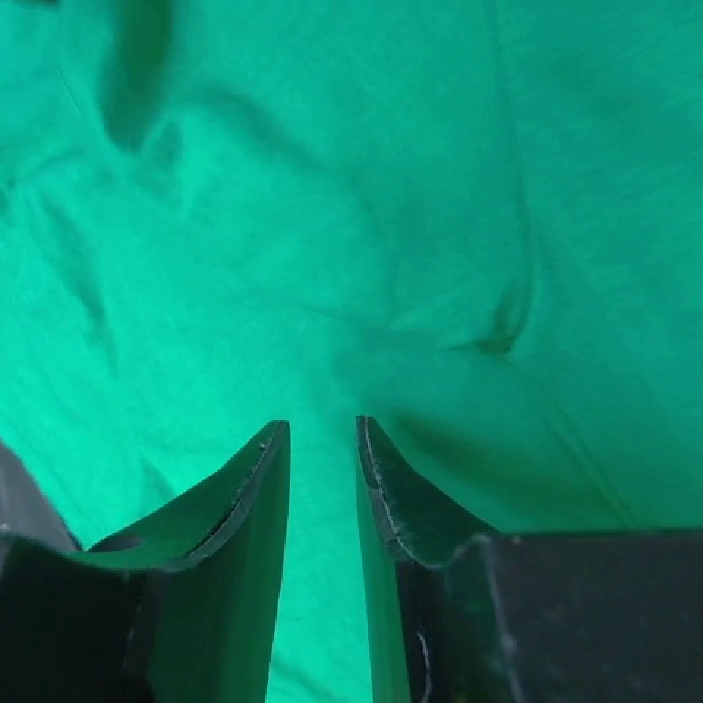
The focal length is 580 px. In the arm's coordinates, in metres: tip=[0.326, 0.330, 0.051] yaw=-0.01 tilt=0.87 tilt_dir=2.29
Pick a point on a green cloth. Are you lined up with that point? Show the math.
Green cloth: at (503, 227)
Where the gripper would land if it went straight down: (362, 410)
Gap right in the image ≈ 0.040 m
Gap up in the image ≈ 0.051 m
Image right, in the arm's axes = (cos(yaw), sin(yaw)) = (cos(-0.01), sin(-0.01)) = (1.000, -0.010)
Image up, in the arm's axes = (-sin(yaw), cos(yaw)) = (0.010, 1.000)
Move = gap right · image right + gap up · image up = 0.040 · (1.000, -0.010) + 0.051 · (0.010, 1.000) = (0.041, 0.051) m
Target = tip + move = (0.326, 0.330) + (0.041, 0.051) = (0.367, 0.381) m
Distance to move = √(0.041² + 0.051²) = 0.065 m
Lined up (within 0.02 m)? 0.065 ≥ 0.02, so no
